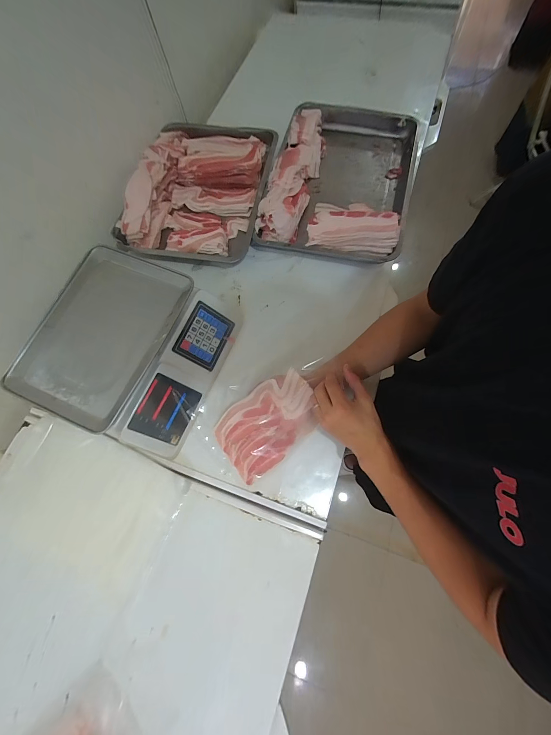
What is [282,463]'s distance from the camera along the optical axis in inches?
20.81

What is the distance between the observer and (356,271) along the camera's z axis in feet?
2.159

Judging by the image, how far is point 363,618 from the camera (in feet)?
5.424

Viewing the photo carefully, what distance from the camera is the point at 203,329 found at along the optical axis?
57.6 centimetres

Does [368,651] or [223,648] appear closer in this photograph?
[223,648]

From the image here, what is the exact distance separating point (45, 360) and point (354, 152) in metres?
0.864

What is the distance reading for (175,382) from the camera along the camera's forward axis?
539mm

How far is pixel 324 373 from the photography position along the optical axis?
50.8 centimetres

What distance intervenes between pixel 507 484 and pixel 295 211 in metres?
0.639

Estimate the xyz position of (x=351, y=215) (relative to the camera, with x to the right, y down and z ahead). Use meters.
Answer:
(0.162, -0.323, 0.598)

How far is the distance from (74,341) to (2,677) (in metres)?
0.560

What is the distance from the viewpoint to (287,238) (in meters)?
0.671

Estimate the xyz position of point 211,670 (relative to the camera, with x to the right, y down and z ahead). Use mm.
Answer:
(-102, 483, 447)

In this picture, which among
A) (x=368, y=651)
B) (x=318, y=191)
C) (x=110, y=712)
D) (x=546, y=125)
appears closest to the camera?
(x=110, y=712)

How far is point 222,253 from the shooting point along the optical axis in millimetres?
668

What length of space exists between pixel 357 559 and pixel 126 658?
170.5 cm

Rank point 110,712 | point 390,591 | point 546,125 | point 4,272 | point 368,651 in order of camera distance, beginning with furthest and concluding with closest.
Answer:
point 390,591, point 368,651, point 546,125, point 4,272, point 110,712

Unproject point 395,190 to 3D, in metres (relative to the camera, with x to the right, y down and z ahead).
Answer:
(0.296, -0.436, 0.692)

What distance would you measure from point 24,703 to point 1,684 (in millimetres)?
50

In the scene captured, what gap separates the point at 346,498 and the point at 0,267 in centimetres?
144.9

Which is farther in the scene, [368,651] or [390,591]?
[390,591]

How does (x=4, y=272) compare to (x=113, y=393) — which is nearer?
(x=113, y=393)

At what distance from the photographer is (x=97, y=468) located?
54.1 centimetres
